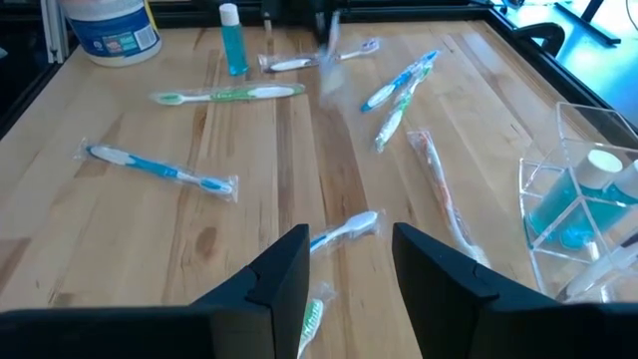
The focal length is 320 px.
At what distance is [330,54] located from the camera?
509 mm

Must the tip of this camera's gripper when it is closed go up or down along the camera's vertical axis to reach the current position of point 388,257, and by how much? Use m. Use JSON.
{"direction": "down", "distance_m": 0.050}

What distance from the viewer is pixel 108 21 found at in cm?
42.5

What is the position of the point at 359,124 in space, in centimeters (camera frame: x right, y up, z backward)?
(4.2, 6.8, -40.1)

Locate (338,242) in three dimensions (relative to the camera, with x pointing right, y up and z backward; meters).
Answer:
(0.012, -0.057, -0.289)

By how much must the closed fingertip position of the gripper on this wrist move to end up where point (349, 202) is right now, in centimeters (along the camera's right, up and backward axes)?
(1.3, -0.5, -21.1)

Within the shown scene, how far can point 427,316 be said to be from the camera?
7.9 centimetres

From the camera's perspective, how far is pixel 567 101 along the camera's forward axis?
1.464 ft

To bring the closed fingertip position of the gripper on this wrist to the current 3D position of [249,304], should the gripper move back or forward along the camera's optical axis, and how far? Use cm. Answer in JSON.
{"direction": "back", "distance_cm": 5.2}

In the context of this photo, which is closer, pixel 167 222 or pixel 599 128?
pixel 167 222

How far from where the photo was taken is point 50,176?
331mm

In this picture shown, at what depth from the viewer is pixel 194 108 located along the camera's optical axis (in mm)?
412

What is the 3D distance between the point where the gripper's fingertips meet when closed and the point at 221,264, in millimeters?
198

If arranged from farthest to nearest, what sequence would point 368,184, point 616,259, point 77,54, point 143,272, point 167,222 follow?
1. point 77,54
2. point 368,184
3. point 167,222
4. point 143,272
5. point 616,259

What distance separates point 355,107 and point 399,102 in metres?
0.058

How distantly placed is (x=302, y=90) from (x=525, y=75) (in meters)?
0.343

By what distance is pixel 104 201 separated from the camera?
1.023 feet

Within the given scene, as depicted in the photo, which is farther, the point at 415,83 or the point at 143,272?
the point at 415,83

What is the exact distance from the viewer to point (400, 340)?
9.27 inches

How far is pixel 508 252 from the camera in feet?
0.935

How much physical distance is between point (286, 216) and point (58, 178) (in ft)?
0.800

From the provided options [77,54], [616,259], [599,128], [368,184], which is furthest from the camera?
[77,54]

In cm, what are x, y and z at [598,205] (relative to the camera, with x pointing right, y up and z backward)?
(21.0, -2.1, -24.5)

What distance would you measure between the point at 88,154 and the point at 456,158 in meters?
0.412

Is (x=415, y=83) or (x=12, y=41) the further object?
(x=12, y=41)

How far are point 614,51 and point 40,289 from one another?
10.277 feet

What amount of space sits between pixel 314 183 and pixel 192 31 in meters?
0.400
